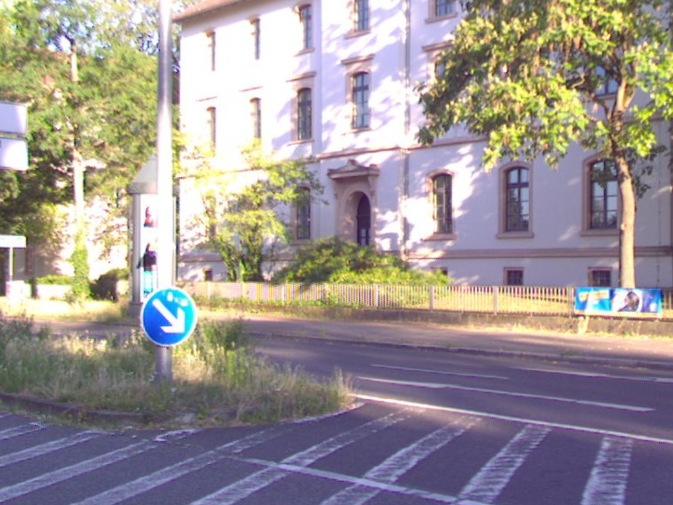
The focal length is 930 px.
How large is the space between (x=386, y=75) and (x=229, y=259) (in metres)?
9.05

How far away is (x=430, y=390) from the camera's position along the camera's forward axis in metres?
11.6

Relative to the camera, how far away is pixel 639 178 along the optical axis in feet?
90.7

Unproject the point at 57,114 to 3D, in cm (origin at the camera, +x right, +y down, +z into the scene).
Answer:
(-936, -457, 3281)

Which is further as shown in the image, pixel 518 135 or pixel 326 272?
pixel 326 272

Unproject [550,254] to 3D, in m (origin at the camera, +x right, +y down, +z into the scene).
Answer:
(7.10, 0.08, 30.01)

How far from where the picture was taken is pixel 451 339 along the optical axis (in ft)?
73.3

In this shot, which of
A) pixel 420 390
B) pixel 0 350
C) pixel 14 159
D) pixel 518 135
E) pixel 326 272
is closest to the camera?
pixel 420 390

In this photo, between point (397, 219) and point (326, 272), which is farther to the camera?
point (397, 219)

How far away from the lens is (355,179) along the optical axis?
119 feet

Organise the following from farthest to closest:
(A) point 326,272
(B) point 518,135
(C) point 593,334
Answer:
1. (A) point 326,272
2. (C) point 593,334
3. (B) point 518,135

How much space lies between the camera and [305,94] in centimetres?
3995

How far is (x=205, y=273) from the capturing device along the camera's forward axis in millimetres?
44851

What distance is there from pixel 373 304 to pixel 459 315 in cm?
359

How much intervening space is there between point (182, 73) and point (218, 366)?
38.3 m

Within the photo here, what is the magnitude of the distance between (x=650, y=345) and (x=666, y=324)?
5.71ft

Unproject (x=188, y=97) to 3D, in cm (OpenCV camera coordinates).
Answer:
(-707, -738, 4638)

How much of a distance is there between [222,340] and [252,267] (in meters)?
23.3

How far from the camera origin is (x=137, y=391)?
945cm

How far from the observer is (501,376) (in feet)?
47.9

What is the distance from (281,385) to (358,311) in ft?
65.4

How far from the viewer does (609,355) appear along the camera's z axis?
17.6 m
